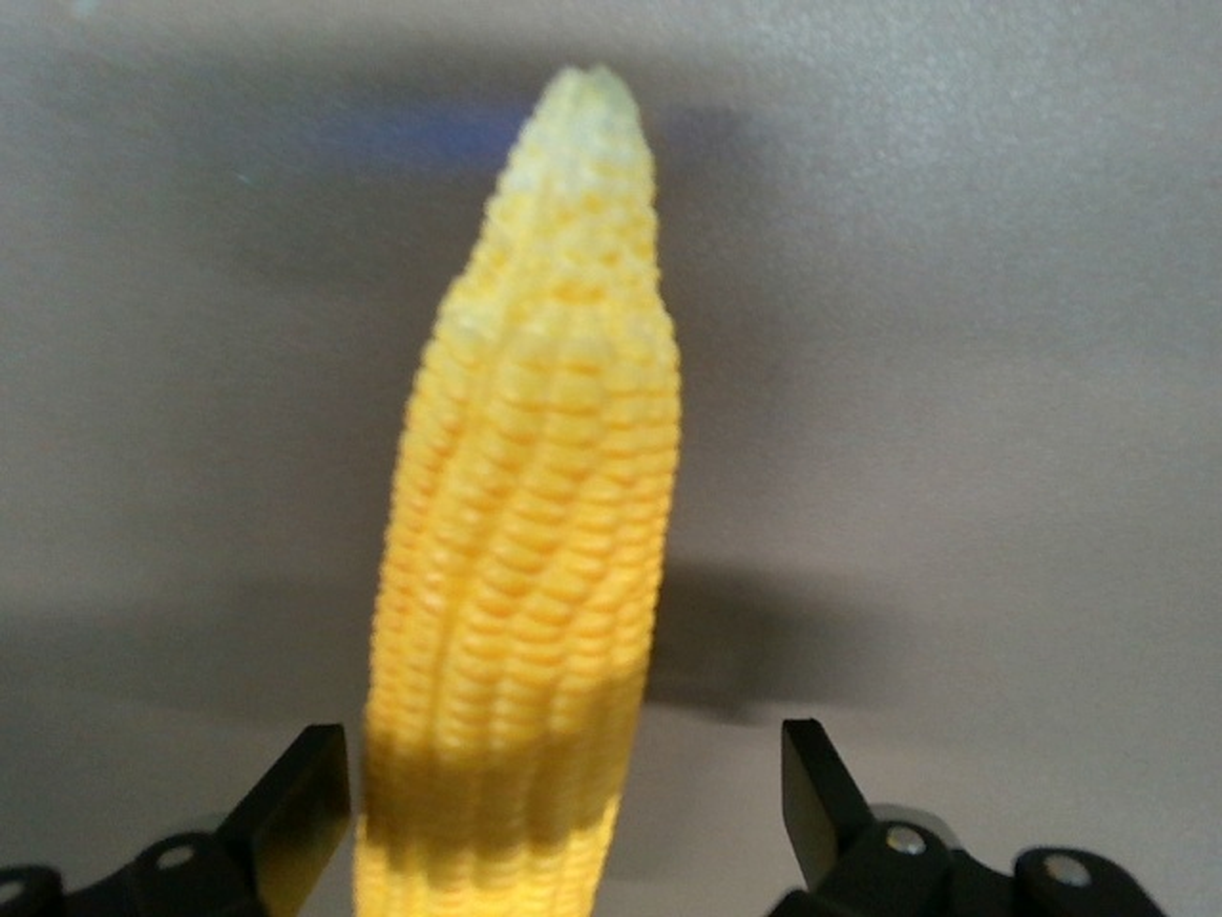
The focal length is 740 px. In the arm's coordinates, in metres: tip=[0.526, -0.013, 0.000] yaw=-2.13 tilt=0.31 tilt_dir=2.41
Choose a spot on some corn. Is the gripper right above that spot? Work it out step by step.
Corn: at (541, 438)
Going straight down, the gripper lands at: (566, 730)
Offset right in the picture ≈ 0.004 m
Offset up in the picture ≈ 0.086 m
Picture right, in the arm's axes = (cos(yaw), sin(yaw)) = (cos(-2.13), sin(-2.13)) = (-0.531, -0.848)
Picture up, in the arm's axes = (-sin(yaw), cos(yaw)) = (0.848, -0.531)
Move = offset right · picture right + offset up · picture up = 0.004 · (-0.531, -0.848) + 0.086 · (0.848, -0.531) = (0.071, -0.049) m
Target = tip + move = (0.526, -0.013) + (0.071, -0.049) = (0.597, -0.062) m
Length of the move = √(0.071² + (-0.049)²) = 0.086 m
Lined up (within 0.02 m)? 0.086 ≥ 0.02, so no
